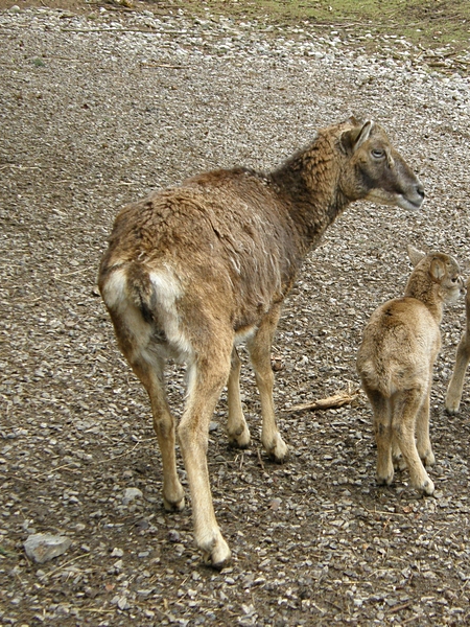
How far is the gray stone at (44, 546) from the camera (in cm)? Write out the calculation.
Edge pixels: (23, 543), (69, 546)
Physical span ≈ 25.3 cm
Apparent span = √((69 - 23)² + (546 - 543)²) = 46 px
Focal length ≈ 820 px
Depth = focal length × physical span / apparent span = 820 × 25.3 / 46 = 451.0 cm
